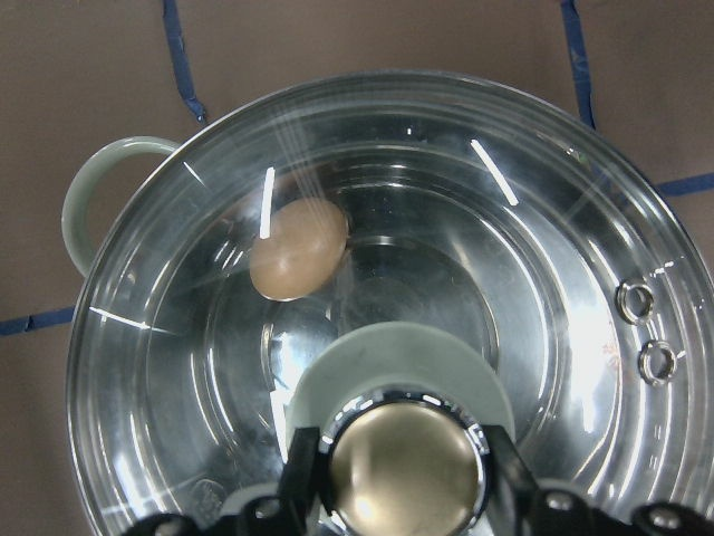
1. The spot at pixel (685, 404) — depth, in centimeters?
It's about 19.5 cm away.
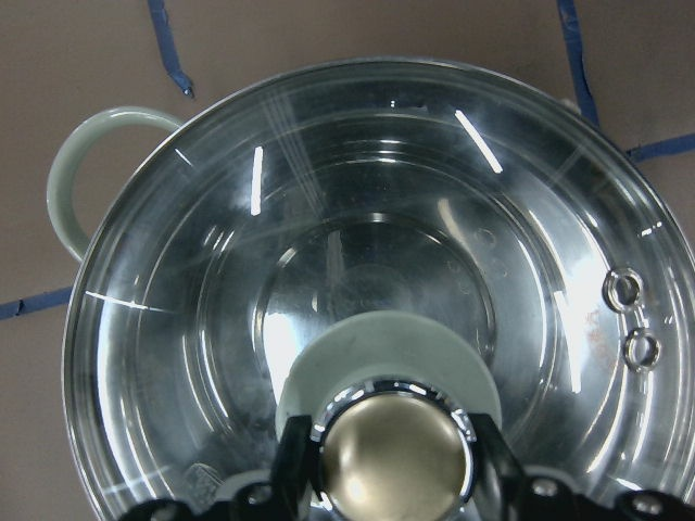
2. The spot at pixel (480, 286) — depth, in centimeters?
It's about 26.3 cm away.
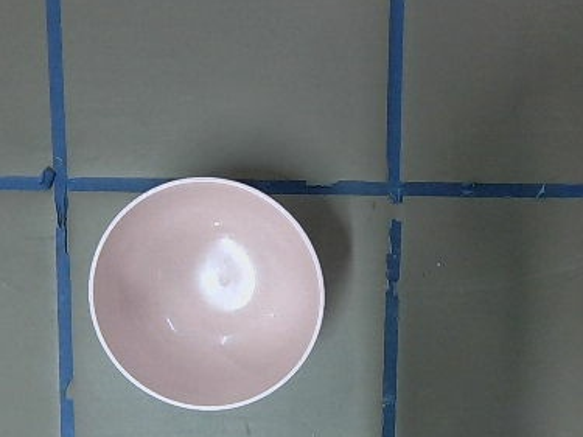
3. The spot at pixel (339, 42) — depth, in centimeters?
It's about 51.1 cm away.
